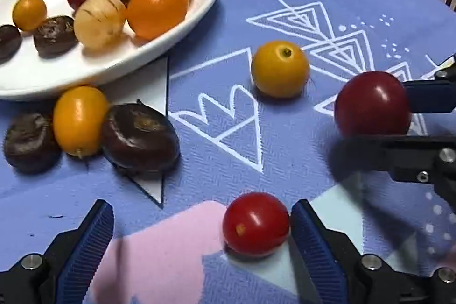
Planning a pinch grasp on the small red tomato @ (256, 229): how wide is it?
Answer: My estimate is 2.8 centimetres.
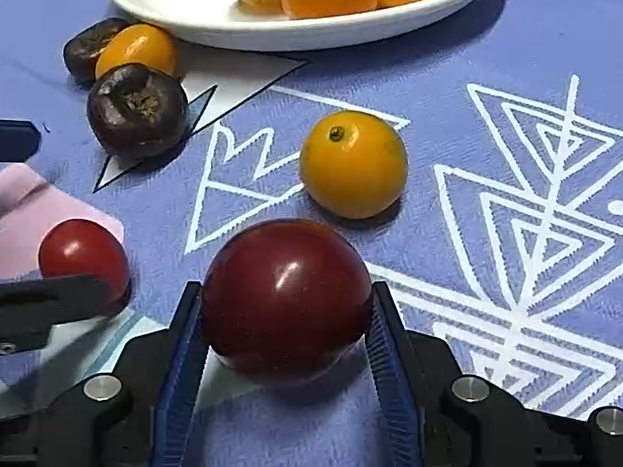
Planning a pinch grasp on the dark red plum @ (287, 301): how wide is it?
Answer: My estimate is 3.7 centimetres.
